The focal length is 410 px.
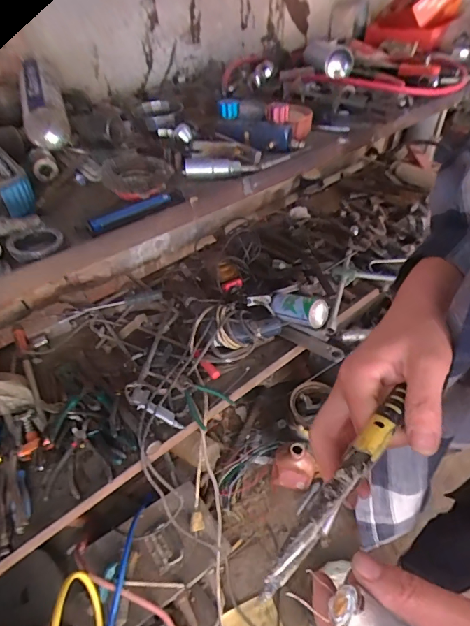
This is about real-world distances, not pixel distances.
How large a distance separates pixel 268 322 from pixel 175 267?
32.8 cm

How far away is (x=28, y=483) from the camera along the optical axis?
28.03 inches

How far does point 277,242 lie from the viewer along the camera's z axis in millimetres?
1112

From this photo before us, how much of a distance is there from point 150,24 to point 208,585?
1.219m

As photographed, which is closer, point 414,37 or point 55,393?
point 55,393

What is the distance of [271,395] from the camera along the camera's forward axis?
4.330 feet

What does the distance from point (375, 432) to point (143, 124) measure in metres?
0.597

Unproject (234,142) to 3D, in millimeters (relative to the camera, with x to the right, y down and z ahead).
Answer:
(-1, -249, 592)

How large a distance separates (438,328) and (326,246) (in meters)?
0.933

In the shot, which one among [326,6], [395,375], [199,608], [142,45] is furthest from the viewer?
[326,6]

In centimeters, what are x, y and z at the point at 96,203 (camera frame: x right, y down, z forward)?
(-18.2, -14.4, 53.4)

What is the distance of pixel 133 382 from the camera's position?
806mm

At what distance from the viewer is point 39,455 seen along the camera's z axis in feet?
2.408

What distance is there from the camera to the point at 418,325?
0.280m

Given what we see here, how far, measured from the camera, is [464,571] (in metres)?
0.481

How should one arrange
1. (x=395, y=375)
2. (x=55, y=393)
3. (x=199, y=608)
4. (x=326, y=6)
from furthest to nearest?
(x=326, y=6), (x=199, y=608), (x=55, y=393), (x=395, y=375)

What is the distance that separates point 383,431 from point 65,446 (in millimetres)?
678

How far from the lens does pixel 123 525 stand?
943mm

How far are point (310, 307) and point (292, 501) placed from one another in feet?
1.923

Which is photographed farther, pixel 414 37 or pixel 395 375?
pixel 414 37

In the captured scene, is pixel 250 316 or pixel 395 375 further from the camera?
pixel 250 316

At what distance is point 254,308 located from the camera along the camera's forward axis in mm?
940

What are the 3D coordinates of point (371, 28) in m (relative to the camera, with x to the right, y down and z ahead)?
(0.377, -0.791, 1.126)
